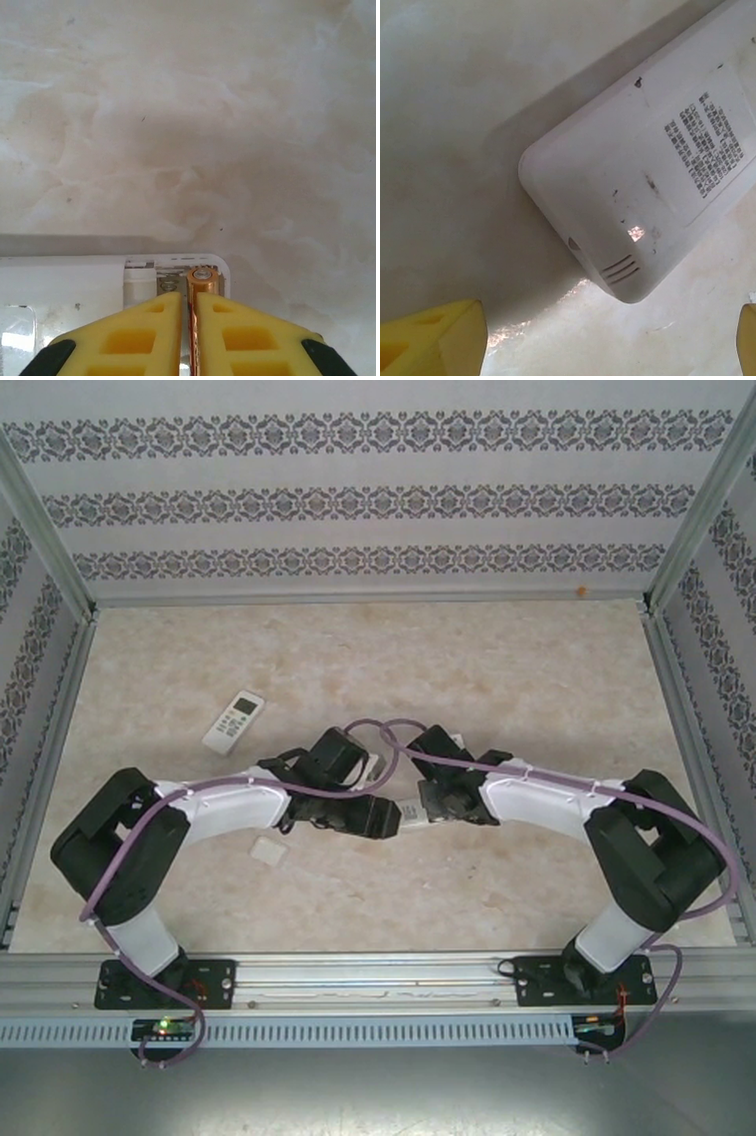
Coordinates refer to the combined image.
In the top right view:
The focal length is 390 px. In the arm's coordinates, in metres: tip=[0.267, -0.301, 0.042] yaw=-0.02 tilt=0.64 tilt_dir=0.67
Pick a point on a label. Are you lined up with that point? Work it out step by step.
Label: pixel (700, 140)
Going straight down, the gripper lands at: (567, 287)
Gap right in the image ~ 0.033 m
Gap up in the image ~ 0.044 m
Image right, in the arm's axes = (cos(yaw), sin(yaw)) = (cos(-0.02), sin(-0.02)) = (1.000, -0.020)
Image up, in the arm's axes = (-sin(yaw), cos(yaw)) = (0.020, 1.000)
Move = gap right * image right + gap up * image up = 0.033 * (1.000, -0.020) + 0.044 * (0.020, 1.000) = (0.034, 0.043) m
Goal = tip + move = (0.267, -0.301) + (0.034, 0.043) = (0.301, -0.258) m
Distance to move = sqrt(0.034**2 + 0.043**2) = 0.055 m
Lined up (within 0.02 m)? 0.055 >= 0.02, so no
